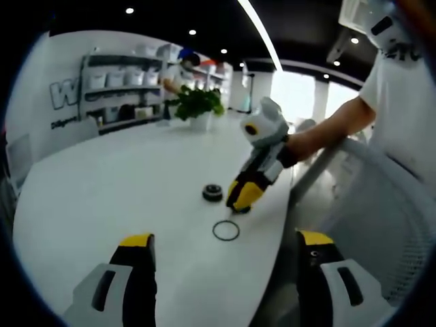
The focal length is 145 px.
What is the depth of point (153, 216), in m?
0.231
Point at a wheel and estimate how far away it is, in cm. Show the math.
Position in the image: (212, 193)
Opposite edges: (202, 193), (222, 193)
Apparent size = 222 − 202 = 20 px
True size ≈ 4.0 cm
Distance from the camera = focal length × true size / apparent size = 145 × 4.0 / 20 = 29.0 cm
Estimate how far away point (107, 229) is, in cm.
17.6
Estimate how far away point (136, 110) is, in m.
2.026
